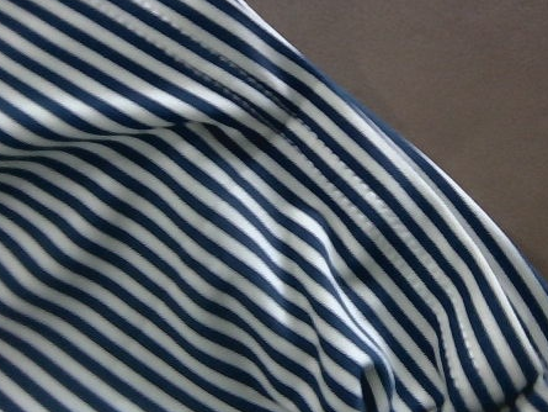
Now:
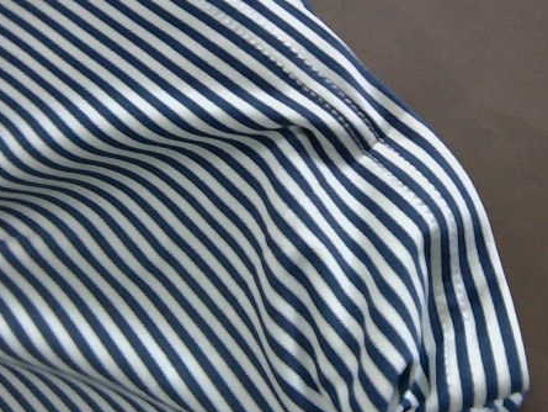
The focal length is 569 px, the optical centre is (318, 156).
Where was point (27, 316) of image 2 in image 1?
out of view
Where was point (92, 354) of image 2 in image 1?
out of view
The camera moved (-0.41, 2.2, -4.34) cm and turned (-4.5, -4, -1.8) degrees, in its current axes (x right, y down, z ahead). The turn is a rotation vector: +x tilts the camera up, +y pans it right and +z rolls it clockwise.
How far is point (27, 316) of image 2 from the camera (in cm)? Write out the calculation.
In image 1: out of view, so can't triangulate
Depth by eye ≈ 20.1 cm
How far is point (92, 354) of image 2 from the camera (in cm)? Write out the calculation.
In image 1: out of view, so can't triangulate
Depth by eye ≈ 19.6 cm
